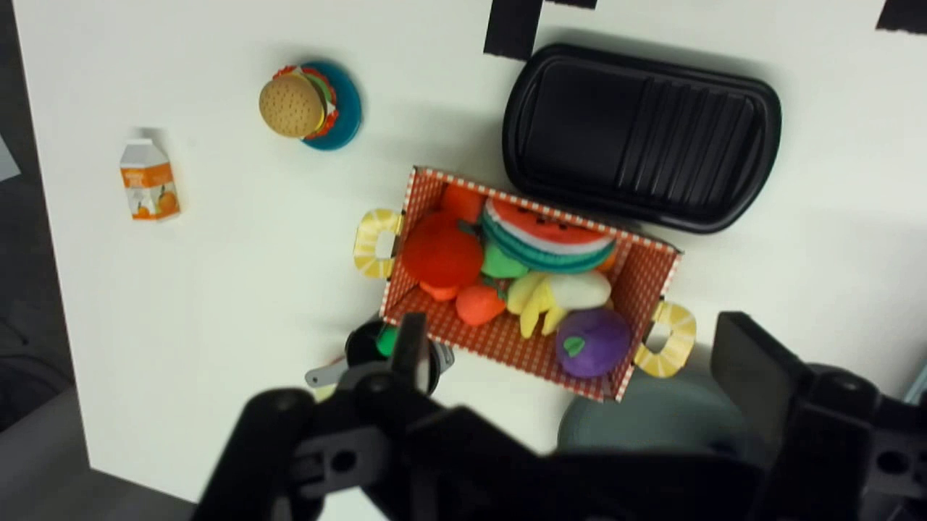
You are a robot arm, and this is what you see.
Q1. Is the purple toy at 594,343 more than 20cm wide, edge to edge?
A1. no

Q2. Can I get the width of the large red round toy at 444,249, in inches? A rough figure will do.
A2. 3in

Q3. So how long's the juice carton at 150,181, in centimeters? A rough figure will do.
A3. 10cm

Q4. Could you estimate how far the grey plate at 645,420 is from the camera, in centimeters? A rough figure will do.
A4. 67cm

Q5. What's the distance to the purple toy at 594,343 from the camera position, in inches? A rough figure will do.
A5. 20in

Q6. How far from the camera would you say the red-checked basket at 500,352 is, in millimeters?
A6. 573mm

